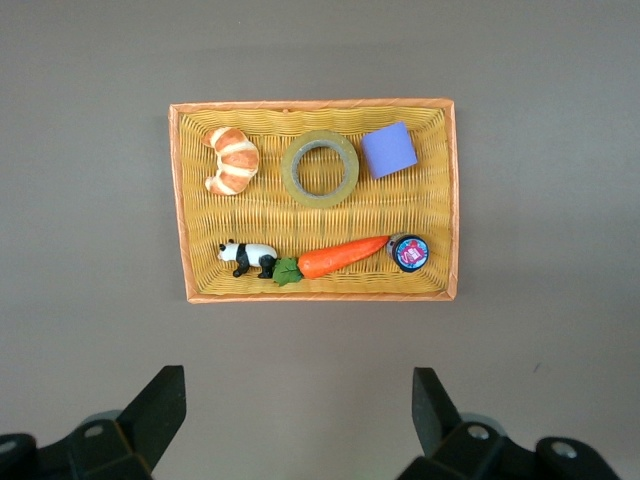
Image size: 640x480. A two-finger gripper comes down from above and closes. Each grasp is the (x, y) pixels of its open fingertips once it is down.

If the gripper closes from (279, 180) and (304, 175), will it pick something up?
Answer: Yes

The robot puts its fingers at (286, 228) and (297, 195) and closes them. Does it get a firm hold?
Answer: No

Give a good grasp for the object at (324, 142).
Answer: [[317, 125], [322, 155]]

